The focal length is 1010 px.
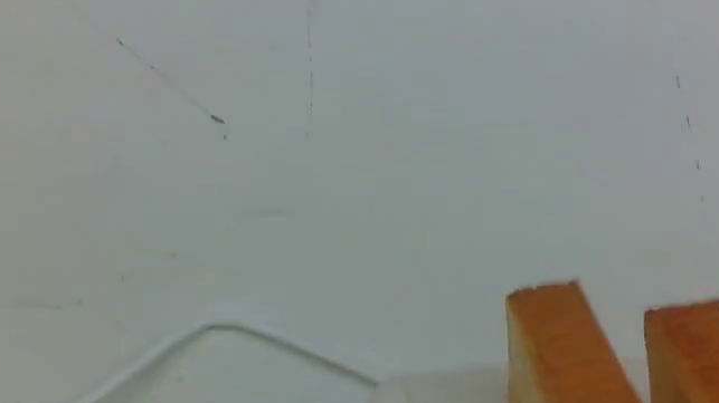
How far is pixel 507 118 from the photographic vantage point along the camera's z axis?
0.438 meters

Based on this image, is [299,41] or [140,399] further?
[140,399]

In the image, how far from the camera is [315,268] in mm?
460

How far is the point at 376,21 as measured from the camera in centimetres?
41.7

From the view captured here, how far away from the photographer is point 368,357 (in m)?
0.481

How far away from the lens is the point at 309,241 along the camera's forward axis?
45.4 centimetres

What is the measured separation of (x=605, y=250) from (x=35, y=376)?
10.75 inches

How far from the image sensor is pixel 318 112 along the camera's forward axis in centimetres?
43.0

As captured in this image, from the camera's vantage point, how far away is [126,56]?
0.416 metres

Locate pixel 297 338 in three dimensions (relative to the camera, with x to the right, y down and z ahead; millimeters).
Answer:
(-29, 65, 474)

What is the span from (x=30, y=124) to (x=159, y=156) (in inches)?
2.08

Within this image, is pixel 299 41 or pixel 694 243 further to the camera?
pixel 694 243

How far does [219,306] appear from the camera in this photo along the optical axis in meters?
0.464

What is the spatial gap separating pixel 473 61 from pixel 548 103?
38 mm

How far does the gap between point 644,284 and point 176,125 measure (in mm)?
229

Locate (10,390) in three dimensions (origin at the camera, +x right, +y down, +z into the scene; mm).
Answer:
(-164, 89, 475)
